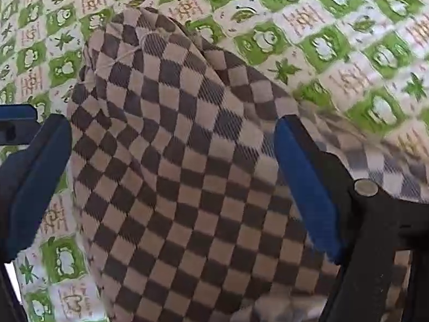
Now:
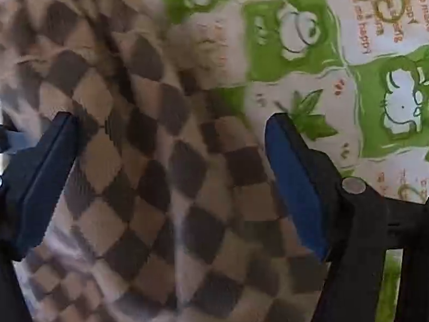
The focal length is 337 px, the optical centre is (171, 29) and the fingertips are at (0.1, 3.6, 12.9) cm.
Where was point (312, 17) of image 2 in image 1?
[271, 33]
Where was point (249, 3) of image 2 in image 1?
[236, 36]
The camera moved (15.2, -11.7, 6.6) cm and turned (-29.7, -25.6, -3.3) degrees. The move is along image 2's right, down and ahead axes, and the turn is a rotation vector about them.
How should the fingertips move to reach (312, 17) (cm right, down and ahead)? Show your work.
Same point in image 1: (271, 33)
Lens distortion: noticeable, but triangulation still works here
Corrected for the turn = (271, 33) rotated by (29.7, 25.6, 3.3) degrees = (525, -178)
Shift in x = 525 − 312 = 213 px
Pixels from centre = 525 − 171 = 354 px
Depth = (focal length × move right − pixels from centre × move ahead) ÷ shift = (337 × 15.2 − 354 × 6.6) ÷ 213 = (5122.4 − 2336.4) ÷ 213 = 2786 ÷ 213 = 13.1 cm
Right of the camera ≈ 5.9 cm
Down from the camera ≈ -0.5 cm
From the fingertips = (right, down, depth) − fingertips = (5.9, -0.5, 13.1) − (0.1, 3.6, 12.9) = (5.8, -4.1, 0.2) cm
Between the fingers? no
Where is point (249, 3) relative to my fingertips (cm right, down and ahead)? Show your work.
Same point in image 1: (236, 36)
Lens distortion: small
Corrected for the turn = (236, 36) rotated by (29.7, 25.6, 3.3) degrees = (457, -169)
Shift in x = 457 − 249 = 208 px
Pixels from centre = 457 − 171 = 286 px
Depth = (focal length × move right − pixels from centre × move ahead) ÷ shift = (337 × 15.2 − 286 × 6.6) ÷ 208 = (5122.4 − 1887.6) ÷ 208 = 3234.8 ÷ 208 = 15.6 cm
Right of the camera = (x − centre x) × depth ÷ focal length = (249 − 171) × 15.6 ÷ 337 = 3.6 cm
Down from the camera = (y − centre y) × depth ÷ focal length = (3 − 29) × 15.6 ÷ 337 = -1.2 cm
From the fingertips = (right, down, depth) − fingertips = (3.6, -1.2, 15.6) − (0.1, 3.6, 12.9) = (3.5, -4.8, 2.7) cm
Between the fingers? no
